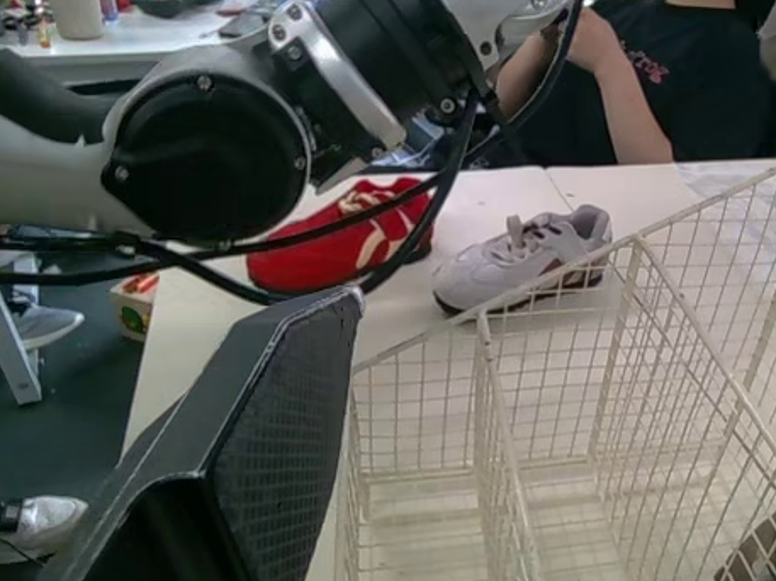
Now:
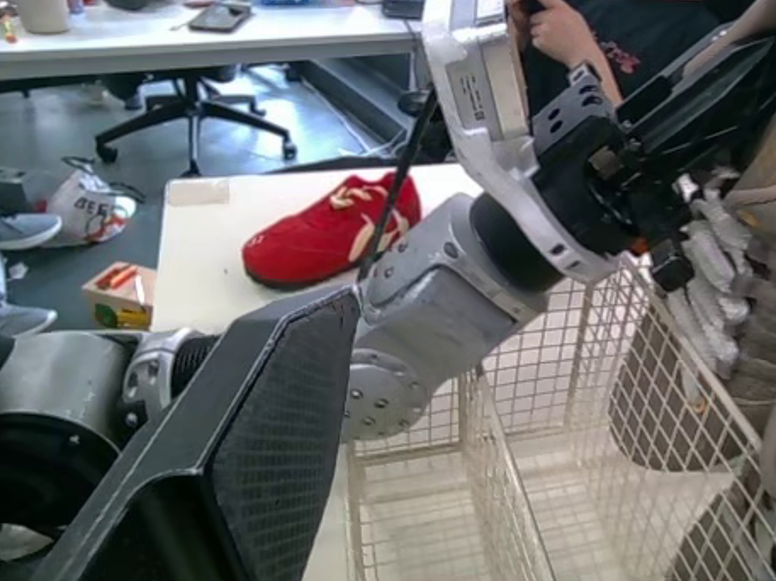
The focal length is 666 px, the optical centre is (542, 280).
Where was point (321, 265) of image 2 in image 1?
[327, 272]
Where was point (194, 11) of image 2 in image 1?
[225, 18]
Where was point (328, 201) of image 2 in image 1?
[337, 206]
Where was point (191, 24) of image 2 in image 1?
[221, 31]
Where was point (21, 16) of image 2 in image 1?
[57, 22]
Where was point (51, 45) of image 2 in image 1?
[84, 50]
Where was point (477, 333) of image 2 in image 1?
moved
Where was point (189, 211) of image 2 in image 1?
hidden
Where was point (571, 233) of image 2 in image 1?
moved
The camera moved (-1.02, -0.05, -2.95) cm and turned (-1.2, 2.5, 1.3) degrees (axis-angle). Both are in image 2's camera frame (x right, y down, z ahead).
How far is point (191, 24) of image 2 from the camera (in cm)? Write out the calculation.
Match in image 1: (221, 31)
Lens distortion: small
With the camera's turn undone = (221, 31) rotated by (1.2, -2.5, -1.3) degrees = (176, 17)
Disparity in x = 176 - 191 = -15 px
Pixels from centre = 176 - 542 = -366 px
Depth = (focal length · move right - pixels from centre · move ahead) / disparity = (666 · (-1.02) - (-366) · (-2.95)) / (-15) = (-679.32 - 1079.7) / (-15) = -1759.02 / (-15) = 117.3 cm
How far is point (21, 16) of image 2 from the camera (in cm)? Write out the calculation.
Match in image 1: (57, 22)
Lens distortion: too large to triangulate
Estimated depth ≈ 106.2 cm
